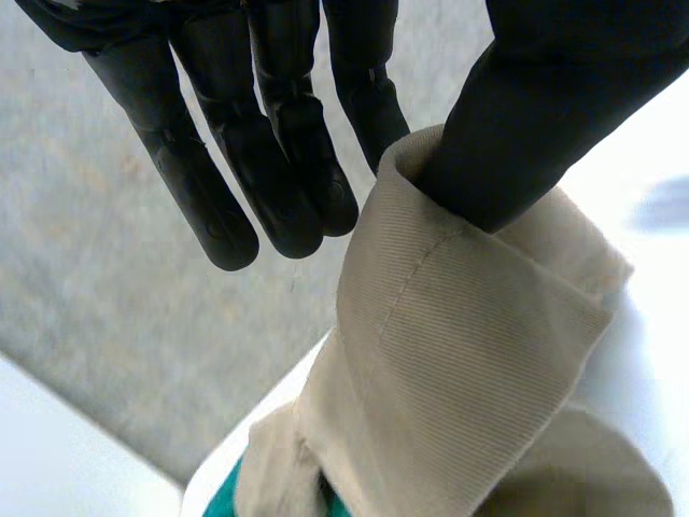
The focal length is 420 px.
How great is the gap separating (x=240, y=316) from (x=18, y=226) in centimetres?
34.4

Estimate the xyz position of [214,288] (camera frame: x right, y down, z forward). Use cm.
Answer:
(-21.3, 4.3, 69.0)

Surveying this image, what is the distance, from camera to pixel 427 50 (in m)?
0.748

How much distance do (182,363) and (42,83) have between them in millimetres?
459

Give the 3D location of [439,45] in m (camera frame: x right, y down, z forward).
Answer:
(0.169, -0.389, 0.754)

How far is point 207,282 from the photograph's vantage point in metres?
0.686

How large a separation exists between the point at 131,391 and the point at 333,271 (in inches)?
14.90

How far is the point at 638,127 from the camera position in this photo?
1.720ft

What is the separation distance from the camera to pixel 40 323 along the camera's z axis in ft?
2.056

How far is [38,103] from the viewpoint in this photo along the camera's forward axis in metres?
0.593

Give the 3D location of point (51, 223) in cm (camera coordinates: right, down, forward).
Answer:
(-43.3, -5.7, 61.6)

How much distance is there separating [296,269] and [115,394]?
0.348m

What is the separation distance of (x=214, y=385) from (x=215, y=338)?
0.080m

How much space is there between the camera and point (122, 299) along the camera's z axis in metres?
0.656

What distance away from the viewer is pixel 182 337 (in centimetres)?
68.5

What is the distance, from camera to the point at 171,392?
68.9 centimetres

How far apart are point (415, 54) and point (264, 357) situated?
1.939 ft

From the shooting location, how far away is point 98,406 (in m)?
0.659
